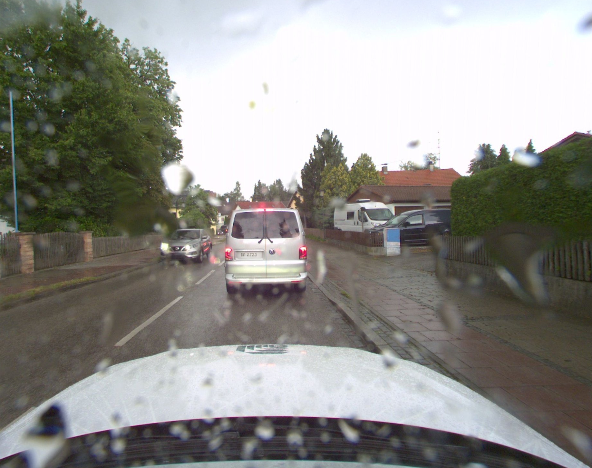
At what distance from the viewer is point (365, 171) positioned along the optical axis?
29407mm

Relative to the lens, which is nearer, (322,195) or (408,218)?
(408,218)

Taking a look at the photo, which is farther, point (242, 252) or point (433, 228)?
point (433, 228)

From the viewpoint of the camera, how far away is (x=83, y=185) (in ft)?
44.8

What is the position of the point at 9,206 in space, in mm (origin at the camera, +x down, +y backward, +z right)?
(-1136, -11971, -12350)

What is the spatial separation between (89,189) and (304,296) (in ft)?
42.1

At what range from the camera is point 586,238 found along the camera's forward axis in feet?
16.5

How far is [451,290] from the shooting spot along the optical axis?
22.3 ft

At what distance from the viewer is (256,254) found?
6.61 metres

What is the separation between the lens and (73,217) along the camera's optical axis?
13.3 metres

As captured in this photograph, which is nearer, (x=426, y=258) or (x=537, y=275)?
(x=537, y=275)

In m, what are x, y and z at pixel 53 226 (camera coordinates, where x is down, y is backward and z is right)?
(-0.34, -12.87, -10.98)

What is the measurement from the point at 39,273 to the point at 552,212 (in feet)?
46.7

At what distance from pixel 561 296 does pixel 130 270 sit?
483 inches

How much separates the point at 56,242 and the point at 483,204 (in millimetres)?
14401

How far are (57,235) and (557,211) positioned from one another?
49.9 feet

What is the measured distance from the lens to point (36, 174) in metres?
13.0

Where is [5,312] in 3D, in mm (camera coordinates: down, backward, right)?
(1487, -5362, -5556)

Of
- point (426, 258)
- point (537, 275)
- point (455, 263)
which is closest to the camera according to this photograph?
point (537, 275)

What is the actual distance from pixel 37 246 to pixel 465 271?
1374 centimetres

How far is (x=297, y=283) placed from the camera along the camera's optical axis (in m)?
6.67

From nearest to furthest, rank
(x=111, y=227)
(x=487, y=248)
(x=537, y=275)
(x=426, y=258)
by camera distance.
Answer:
(x=537, y=275) < (x=487, y=248) < (x=426, y=258) < (x=111, y=227)

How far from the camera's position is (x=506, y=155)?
5640cm
